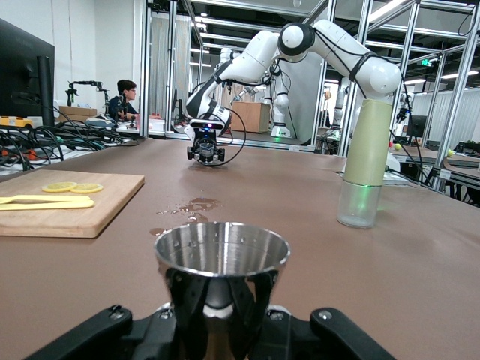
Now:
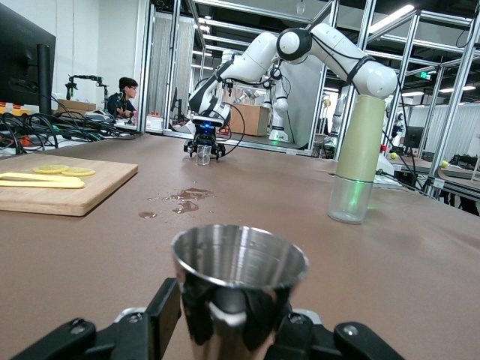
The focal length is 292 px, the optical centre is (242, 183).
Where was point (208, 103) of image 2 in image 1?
[207, 106]
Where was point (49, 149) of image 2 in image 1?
[55, 162]
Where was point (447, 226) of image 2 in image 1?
[457, 224]
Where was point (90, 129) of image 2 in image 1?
[93, 137]
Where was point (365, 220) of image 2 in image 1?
[375, 224]
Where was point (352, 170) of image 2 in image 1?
[360, 175]
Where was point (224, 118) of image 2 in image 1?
[224, 122]
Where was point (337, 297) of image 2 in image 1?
[353, 314]
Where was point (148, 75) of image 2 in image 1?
[148, 76]
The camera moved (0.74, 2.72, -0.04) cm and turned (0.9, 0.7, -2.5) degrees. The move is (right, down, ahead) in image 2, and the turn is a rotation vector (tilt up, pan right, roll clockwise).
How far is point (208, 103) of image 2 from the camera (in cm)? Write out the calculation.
In image 1: (207, 106)
Lens distortion: small
Without the rotation = (207, 106) rotated by (-0.9, -0.7, 2.5) degrees = (207, 109)
Shift in y = 109 - 103 = 6 px, too small to triangulate
Estimated depth ≈ 103.4 cm
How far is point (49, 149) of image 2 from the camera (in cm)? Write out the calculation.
In image 1: (55, 162)
Lens distortion: small
Without the rotation = (55, 162) rotated by (-0.9, -0.7, 2.5) degrees = (51, 158)
Shift in y = 158 - 149 = 9 px, too small to triangulate
Estimated depth ≈ 83.5 cm
